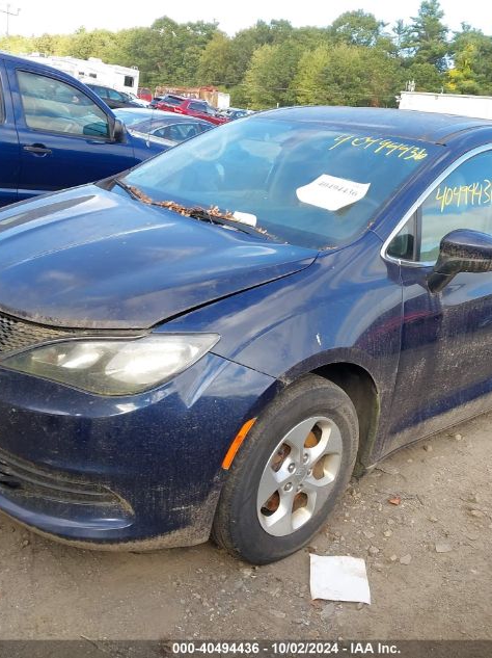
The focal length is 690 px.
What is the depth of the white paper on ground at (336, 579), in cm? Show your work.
Endpoints: (309, 579), (368, 579)
Actual size ≈ 24.0 cm
Size in the image = 368 - 309 = 59 px
Distance from the camera = focal length · actual size / size in the image = 690 · 24.0 / 59 = 280.7 cm
